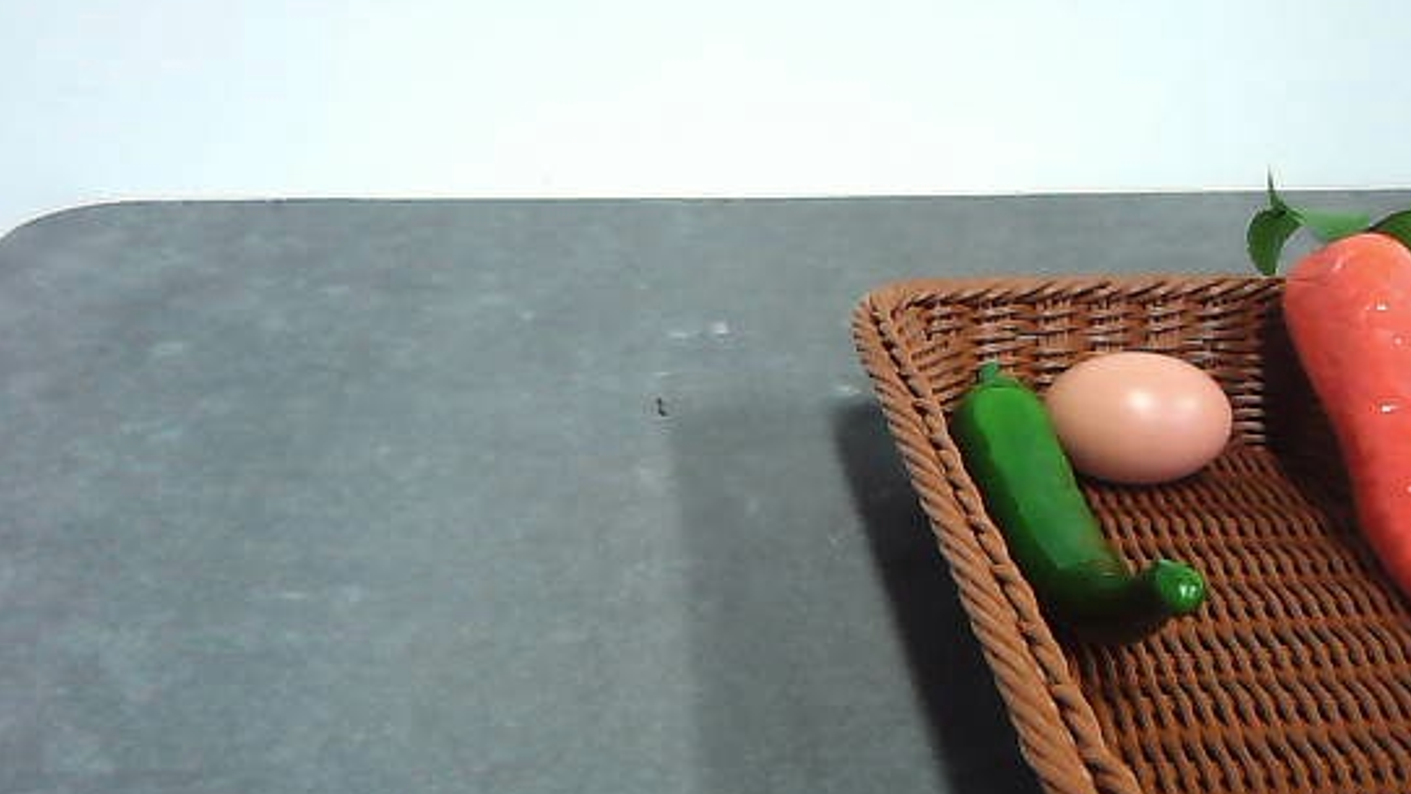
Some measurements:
As far as I can tell, the carrot is 37.5 centimetres from the camera.
The green pepper sits 30.5 centimetres from the camera.
Side to side, the width of the egg is about 5.6 centimetres.
